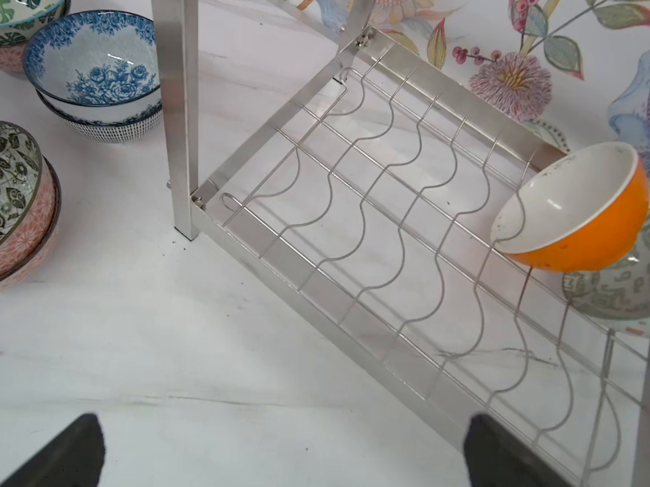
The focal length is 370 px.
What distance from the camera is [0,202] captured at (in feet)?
0.835

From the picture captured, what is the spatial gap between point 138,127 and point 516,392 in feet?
1.245

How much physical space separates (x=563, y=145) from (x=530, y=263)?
0.253m

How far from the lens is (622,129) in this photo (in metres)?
0.464

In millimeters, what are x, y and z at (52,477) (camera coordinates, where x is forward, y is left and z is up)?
(72, 56, -45)

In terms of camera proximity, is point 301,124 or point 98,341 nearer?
point 98,341

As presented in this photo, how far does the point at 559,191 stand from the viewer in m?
0.365

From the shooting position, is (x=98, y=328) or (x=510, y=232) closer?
(x=98, y=328)

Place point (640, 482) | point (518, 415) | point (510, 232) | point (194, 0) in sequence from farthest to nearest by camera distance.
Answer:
1. point (510, 232)
2. point (518, 415)
3. point (640, 482)
4. point (194, 0)

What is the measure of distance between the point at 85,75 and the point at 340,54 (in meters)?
0.244

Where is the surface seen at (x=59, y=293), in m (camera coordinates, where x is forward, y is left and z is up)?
(0.266, 0.206, -0.036)

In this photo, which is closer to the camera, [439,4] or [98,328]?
[98,328]

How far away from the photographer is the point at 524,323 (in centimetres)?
37.3

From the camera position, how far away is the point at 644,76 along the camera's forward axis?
0.423 m

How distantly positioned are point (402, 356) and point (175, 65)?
267 mm

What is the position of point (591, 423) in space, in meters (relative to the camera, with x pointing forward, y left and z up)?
(0.351, -0.224, -0.142)

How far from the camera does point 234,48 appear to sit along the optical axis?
42.4cm

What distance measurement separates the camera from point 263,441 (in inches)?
10.62

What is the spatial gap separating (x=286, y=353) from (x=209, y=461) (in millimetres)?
89

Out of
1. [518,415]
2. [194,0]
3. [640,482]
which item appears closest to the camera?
[194,0]

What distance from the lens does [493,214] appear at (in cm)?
41.8

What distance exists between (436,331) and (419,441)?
8.6 cm

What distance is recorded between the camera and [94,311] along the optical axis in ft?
0.879
